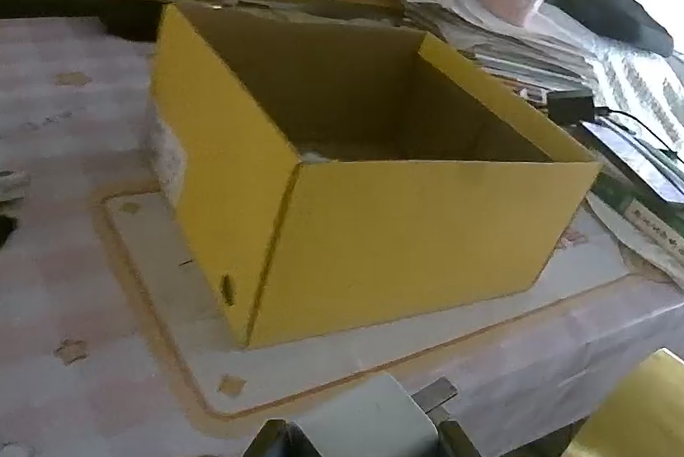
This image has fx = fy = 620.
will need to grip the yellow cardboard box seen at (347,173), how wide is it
28.3 centimeters
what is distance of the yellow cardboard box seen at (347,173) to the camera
26.9 centimeters
